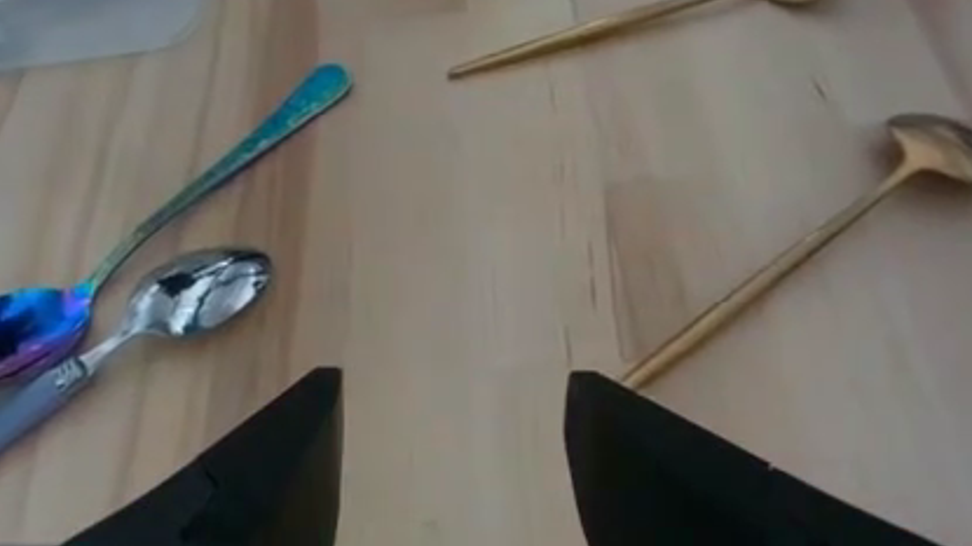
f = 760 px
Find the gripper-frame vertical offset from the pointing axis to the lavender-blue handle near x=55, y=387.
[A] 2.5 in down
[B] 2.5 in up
A
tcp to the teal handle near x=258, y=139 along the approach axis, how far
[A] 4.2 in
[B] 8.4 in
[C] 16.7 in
B
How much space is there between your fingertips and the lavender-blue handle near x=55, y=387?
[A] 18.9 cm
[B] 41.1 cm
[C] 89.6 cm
A
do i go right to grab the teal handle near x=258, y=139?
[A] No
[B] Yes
A
